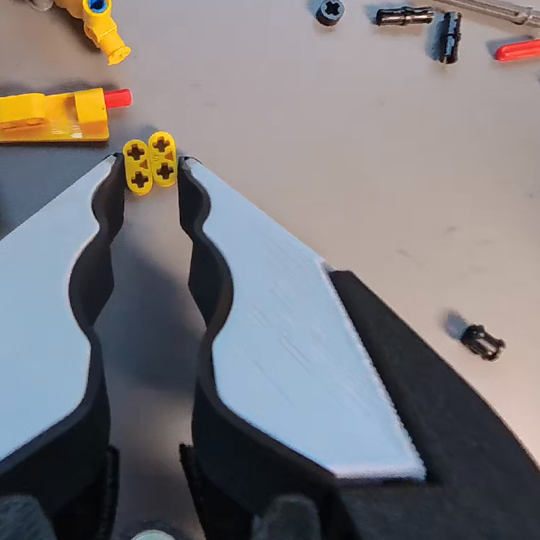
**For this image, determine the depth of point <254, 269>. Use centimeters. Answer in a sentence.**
Along the camera's viewing axis, point <254, 269> is 10 cm out.

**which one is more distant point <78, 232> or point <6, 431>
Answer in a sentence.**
In terms of distance to the camera, between point <78, 232> and point <6, 431> the larger belongs to point <78, 232>.

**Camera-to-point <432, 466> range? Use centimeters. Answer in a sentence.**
Looking through the camera, point <432, 466> is about 7 cm away.

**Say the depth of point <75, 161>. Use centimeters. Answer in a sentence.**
The estimated depth of point <75, 161> from the camera is 14 cm.

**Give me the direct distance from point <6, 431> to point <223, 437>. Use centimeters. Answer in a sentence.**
The 3D distance between point <6, 431> and point <223, 437> comes to 3 cm.

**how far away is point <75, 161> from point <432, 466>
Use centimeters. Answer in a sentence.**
The distance from point <432, 466> to point <75, 161> is 12 cm.

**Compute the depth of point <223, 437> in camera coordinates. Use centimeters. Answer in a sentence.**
The camera is separated from point <223, 437> by 7 cm.

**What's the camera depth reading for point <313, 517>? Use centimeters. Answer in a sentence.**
The range from the camera to point <313, 517> is 6 cm.

